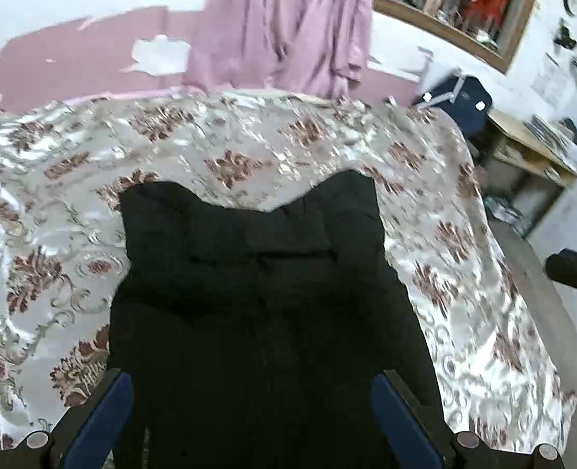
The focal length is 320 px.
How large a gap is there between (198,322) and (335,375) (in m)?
0.22

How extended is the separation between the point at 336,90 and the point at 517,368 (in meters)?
1.17

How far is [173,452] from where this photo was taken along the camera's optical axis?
311mm

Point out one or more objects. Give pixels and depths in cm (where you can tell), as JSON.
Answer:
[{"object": "dark blue bag", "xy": [462, 99], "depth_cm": 122.9}, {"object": "shelf", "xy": [530, 152]}, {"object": "black garment", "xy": [258, 340], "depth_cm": 46.8}, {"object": "floral bedspread", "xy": [22, 235], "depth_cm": 54.4}]

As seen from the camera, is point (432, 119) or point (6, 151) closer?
point (6, 151)

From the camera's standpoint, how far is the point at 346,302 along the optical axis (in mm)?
541

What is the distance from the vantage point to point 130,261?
0.48 m

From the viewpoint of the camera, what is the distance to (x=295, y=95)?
1194 mm

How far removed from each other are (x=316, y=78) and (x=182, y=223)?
3.076 feet

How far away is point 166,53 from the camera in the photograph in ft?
3.36

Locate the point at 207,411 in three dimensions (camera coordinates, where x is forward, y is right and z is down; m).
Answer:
(0.364, -0.103, 0.229)

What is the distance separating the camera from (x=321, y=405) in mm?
413

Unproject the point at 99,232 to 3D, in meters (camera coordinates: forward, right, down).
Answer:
(0.532, -0.352, -0.015)

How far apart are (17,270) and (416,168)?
125.0 centimetres

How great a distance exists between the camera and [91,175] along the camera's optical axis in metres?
0.62

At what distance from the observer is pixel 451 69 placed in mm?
1302

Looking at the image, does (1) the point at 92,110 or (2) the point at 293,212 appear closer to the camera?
(2) the point at 293,212

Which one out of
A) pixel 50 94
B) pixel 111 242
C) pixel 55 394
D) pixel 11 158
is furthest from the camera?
pixel 50 94
